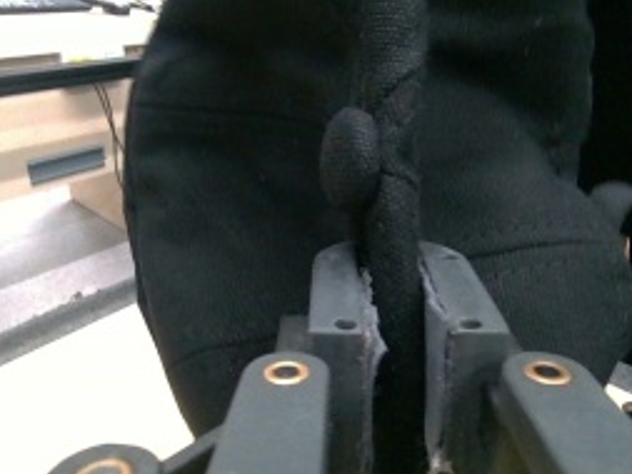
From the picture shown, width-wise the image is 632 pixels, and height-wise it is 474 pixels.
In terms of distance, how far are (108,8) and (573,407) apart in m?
1.782

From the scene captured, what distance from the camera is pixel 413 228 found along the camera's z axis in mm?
96

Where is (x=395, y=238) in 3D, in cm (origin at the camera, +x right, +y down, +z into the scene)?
(1.4, 0.0, 9.5)

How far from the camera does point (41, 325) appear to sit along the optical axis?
145.9cm

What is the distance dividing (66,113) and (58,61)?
5.36 inches

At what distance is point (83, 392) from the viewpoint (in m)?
0.487

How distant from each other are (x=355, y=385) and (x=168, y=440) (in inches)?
16.25

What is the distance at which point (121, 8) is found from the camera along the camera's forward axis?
1600 mm

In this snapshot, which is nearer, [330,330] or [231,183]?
[330,330]

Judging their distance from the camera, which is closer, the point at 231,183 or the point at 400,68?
the point at 400,68

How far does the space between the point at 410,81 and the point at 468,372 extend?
5.1cm

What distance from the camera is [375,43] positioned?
98mm

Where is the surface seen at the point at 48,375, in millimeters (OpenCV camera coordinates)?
(-248, 129, 503)

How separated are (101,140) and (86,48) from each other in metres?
0.255

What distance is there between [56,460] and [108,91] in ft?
4.159

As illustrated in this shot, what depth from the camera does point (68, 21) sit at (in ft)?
4.717

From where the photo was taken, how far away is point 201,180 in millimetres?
173

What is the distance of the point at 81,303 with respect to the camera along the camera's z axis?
1.556m

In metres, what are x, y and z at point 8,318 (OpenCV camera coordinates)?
(-0.832, 0.221, 1.477)

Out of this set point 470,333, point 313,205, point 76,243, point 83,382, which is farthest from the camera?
point 76,243

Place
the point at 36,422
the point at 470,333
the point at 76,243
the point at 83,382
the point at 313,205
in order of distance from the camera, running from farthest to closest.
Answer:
the point at 76,243, the point at 83,382, the point at 36,422, the point at 313,205, the point at 470,333

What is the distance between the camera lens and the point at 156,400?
0.484 m

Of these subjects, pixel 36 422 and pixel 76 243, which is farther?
pixel 76 243
